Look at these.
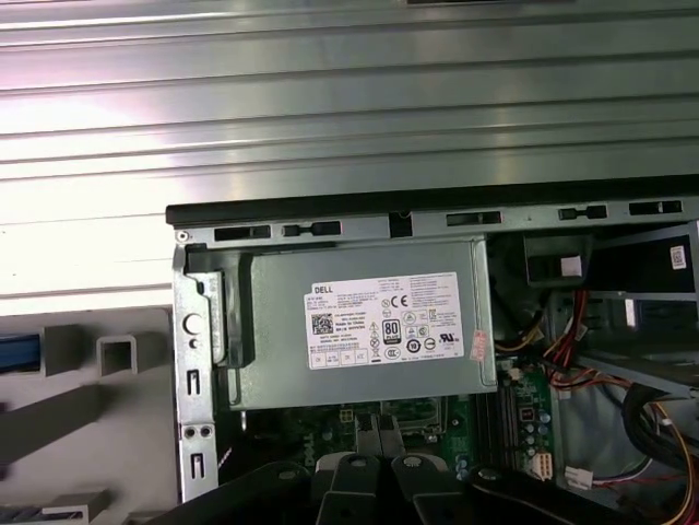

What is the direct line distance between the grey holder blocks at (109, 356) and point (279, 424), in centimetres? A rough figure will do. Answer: 14
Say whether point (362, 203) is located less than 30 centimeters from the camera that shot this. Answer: Yes.
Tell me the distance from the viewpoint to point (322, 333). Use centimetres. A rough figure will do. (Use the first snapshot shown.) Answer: 21
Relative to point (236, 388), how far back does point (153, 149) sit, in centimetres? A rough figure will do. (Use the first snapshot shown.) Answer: 17
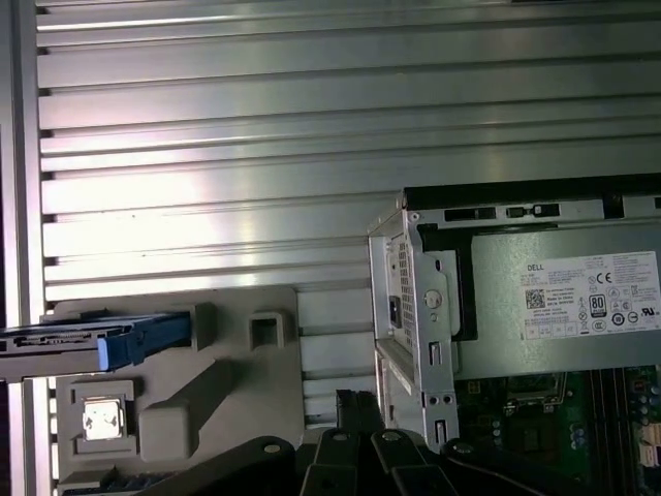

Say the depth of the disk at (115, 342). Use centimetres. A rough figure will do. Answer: 21
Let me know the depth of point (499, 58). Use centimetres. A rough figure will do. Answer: 39
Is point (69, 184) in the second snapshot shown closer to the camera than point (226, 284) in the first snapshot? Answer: No.
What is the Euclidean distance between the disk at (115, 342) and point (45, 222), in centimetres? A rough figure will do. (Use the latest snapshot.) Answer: 24
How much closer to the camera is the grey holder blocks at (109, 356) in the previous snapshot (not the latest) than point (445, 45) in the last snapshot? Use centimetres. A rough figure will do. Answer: 6
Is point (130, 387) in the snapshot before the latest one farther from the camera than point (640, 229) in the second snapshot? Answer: Yes.
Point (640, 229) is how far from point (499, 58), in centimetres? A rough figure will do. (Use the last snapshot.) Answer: 24
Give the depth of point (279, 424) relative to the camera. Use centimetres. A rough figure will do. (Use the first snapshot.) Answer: 35
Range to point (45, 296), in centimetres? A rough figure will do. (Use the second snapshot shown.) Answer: 37
